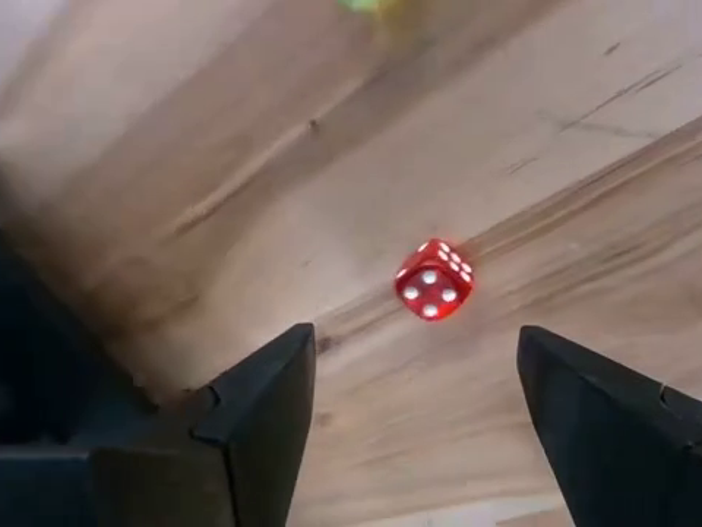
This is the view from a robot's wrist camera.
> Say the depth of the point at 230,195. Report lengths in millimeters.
Somewhere near 128 millimeters.
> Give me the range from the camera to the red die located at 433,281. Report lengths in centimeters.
Estimated at 11 centimeters.
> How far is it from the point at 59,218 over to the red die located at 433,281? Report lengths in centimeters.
The distance is about 12 centimeters.
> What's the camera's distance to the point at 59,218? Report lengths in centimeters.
It's roughly 15 centimeters from the lens.
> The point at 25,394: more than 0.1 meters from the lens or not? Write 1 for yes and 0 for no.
1
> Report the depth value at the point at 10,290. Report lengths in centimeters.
It's 14 centimeters away.
